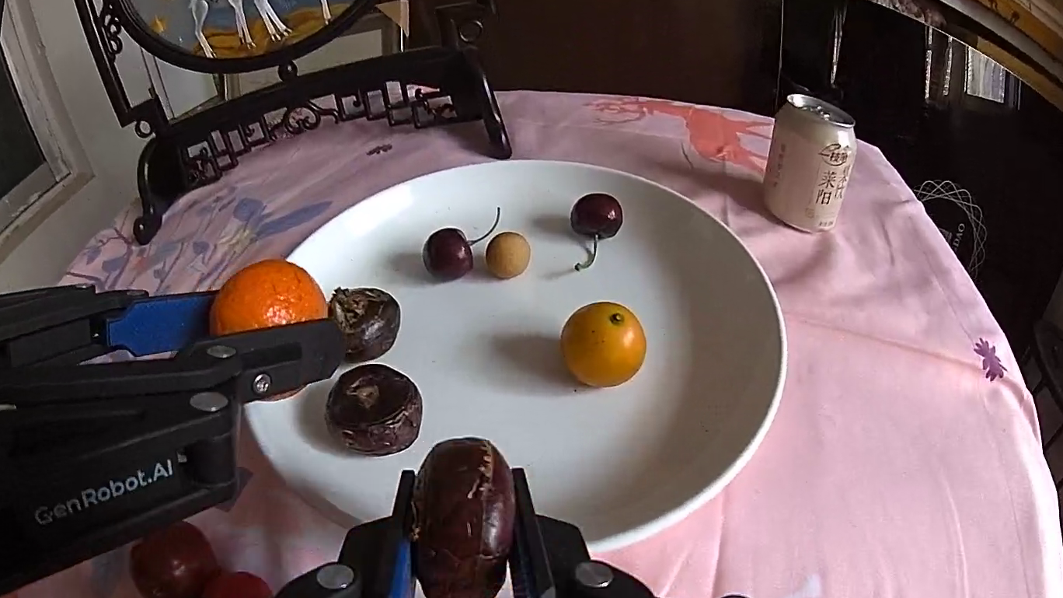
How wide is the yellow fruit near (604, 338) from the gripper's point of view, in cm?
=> 3.5 cm
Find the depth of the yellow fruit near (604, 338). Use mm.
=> 183 mm
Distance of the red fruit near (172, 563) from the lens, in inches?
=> 5.8 in
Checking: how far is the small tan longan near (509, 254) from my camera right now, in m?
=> 0.247 m
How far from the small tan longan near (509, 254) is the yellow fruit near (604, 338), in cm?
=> 8.6 cm
